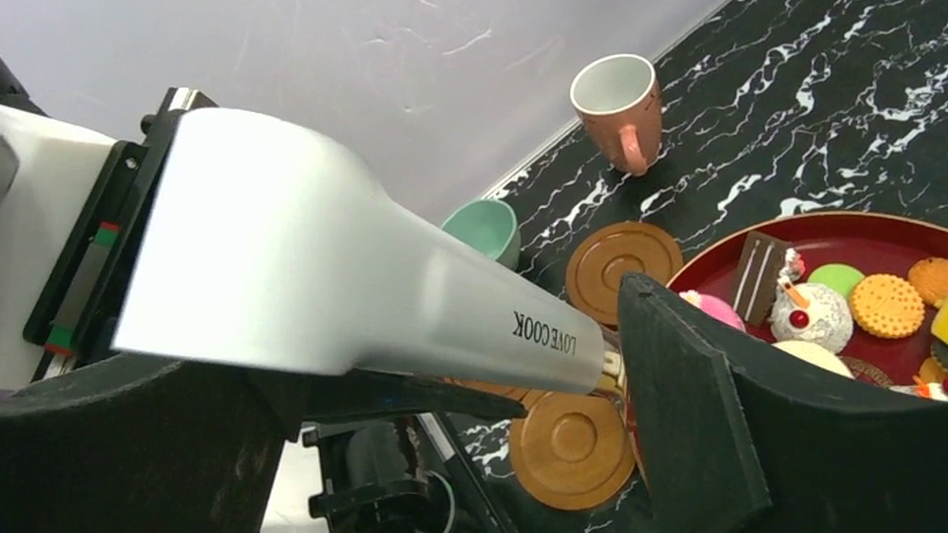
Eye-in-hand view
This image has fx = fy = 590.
Input: To hide the part of the red tray at (873, 242), which half of the photo should you cover, the right or left?
Output: Right
Input: Which way should I slide the crop box to centre the red tray at (873, 242), right or left?
Output: Right
